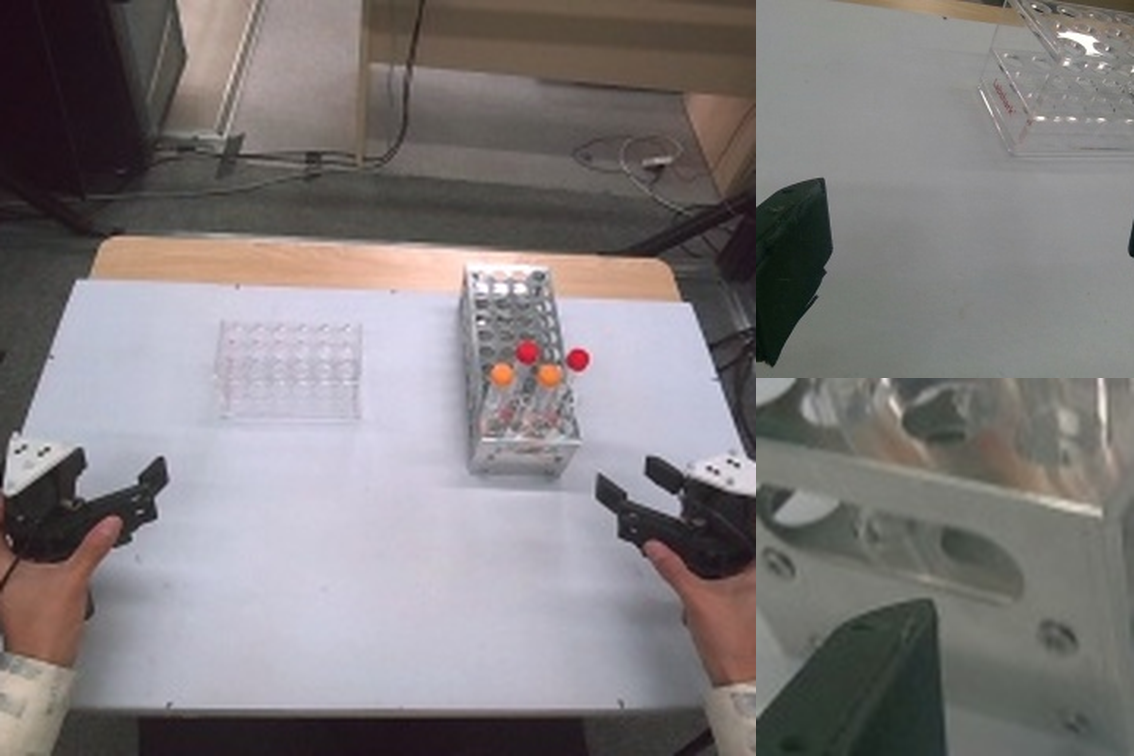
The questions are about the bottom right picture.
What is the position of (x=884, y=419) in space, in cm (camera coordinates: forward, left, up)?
(17.5, 1.1, 2.8)

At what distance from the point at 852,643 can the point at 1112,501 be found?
0.222ft

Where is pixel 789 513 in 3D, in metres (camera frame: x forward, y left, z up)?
(0.203, 0.033, 0.011)

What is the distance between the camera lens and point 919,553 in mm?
185

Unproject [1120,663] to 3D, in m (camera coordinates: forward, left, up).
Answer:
(0.171, -0.036, -0.020)

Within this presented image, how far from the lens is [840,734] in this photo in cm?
7.7

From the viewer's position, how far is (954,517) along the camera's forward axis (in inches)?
6.42

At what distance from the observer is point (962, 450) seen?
163 millimetres

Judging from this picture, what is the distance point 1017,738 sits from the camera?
203 millimetres

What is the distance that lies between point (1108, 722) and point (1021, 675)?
0.022 metres

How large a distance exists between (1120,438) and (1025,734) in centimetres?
8.0

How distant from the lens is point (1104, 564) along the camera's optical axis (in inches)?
6.02

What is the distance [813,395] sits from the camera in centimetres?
18.6

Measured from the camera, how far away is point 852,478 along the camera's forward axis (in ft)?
0.561

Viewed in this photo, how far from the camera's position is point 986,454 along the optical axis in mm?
161
